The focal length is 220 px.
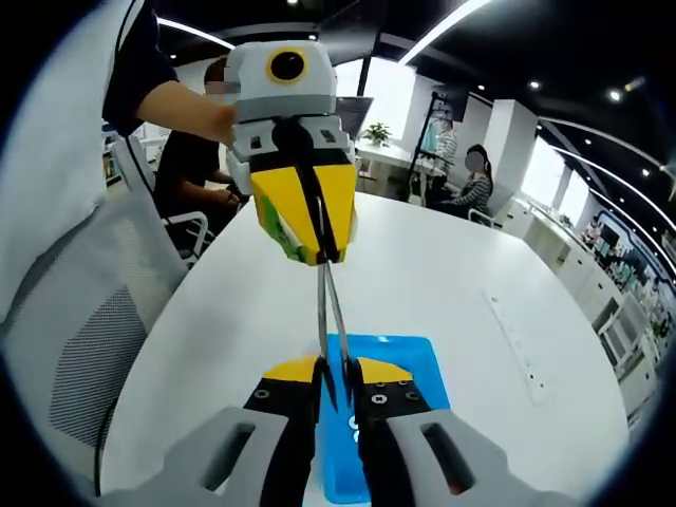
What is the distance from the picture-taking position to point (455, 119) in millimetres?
1362

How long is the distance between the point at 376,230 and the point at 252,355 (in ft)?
1.36

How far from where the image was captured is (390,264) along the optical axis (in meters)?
0.43

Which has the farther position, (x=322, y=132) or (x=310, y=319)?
(x=310, y=319)

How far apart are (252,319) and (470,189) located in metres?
2.20

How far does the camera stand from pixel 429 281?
0.41 metres

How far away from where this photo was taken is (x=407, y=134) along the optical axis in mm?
3735

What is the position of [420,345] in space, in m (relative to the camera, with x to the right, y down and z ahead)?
(0.094, 0.101, 0.230)

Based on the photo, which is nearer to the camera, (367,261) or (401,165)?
(367,261)

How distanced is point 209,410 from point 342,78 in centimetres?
465.9

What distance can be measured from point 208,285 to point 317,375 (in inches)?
10.80

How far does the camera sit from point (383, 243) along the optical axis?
50.0cm

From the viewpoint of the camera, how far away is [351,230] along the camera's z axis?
8.4 cm

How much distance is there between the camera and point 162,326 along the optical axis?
214 millimetres

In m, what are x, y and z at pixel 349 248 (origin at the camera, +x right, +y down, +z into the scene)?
(0.021, -0.019, 0.452)

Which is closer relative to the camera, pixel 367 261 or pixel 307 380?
pixel 307 380

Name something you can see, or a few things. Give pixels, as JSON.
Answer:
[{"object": "container", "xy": [409, 365]}]

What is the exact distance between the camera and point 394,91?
10.752 feet
